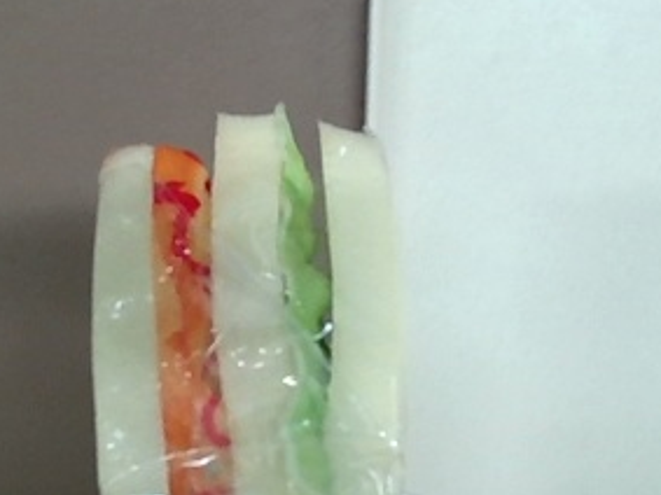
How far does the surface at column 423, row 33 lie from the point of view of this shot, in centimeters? 33.8
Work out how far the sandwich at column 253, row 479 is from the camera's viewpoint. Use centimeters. 12.2
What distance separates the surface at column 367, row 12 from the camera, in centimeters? 33.9
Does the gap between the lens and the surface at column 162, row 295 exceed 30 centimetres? No.
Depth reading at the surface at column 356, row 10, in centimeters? 33.9
